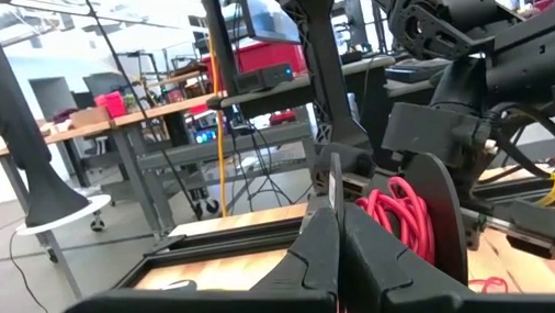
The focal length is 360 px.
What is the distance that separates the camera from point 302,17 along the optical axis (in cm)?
47.5

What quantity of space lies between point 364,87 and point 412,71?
0.149 metres

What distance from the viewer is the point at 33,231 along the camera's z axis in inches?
61.77

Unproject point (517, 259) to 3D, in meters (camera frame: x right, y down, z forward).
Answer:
(0.281, 0.121, 0.391)

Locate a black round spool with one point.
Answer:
[435, 218]

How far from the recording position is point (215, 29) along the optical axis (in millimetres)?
958

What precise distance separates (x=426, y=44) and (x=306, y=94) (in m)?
0.627

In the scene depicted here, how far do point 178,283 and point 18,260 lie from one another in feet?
11.212

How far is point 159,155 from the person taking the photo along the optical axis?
242.5cm

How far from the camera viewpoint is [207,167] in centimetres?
274.7

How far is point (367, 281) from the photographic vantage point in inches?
2.62

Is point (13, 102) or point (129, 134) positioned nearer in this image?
point (13, 102)

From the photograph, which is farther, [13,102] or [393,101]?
[13,102]

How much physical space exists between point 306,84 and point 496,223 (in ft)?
2.296

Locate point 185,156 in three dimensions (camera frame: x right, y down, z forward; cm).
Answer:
(-61.2, 0.1, 245.1)

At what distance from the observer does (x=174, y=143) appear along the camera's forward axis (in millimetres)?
2791

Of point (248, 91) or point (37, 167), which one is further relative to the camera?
point (37, 167)

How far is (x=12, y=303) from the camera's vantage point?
2.383 m
